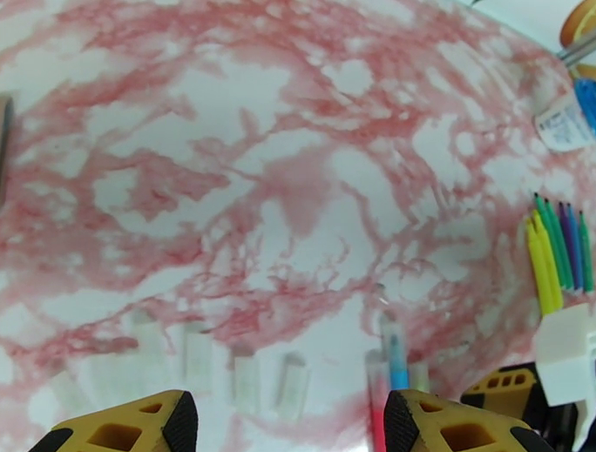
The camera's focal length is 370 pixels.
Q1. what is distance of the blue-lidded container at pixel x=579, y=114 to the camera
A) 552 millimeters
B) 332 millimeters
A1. B)

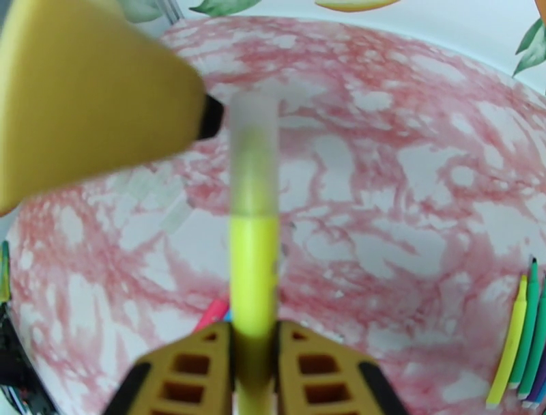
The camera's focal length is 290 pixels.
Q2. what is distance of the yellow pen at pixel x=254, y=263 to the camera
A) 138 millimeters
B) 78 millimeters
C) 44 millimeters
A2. B)

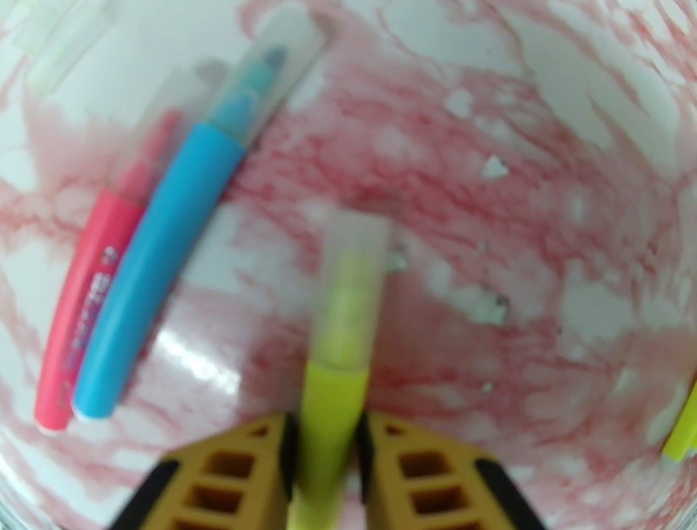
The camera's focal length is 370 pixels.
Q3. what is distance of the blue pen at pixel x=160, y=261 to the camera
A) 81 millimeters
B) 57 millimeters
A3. A)

